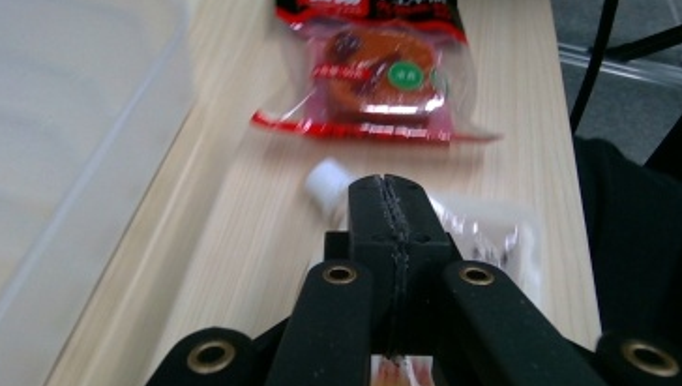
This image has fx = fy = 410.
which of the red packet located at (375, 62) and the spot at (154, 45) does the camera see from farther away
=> the spot at (154, 45)
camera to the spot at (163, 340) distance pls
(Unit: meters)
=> about 0.146 meters
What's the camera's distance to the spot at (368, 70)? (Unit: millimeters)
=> about 187 millimeters
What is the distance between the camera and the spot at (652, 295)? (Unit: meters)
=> about 0.240 meters
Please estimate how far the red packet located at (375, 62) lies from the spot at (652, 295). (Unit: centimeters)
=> about 21.5 centimeters
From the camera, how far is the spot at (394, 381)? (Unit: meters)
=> about 0.122 meters
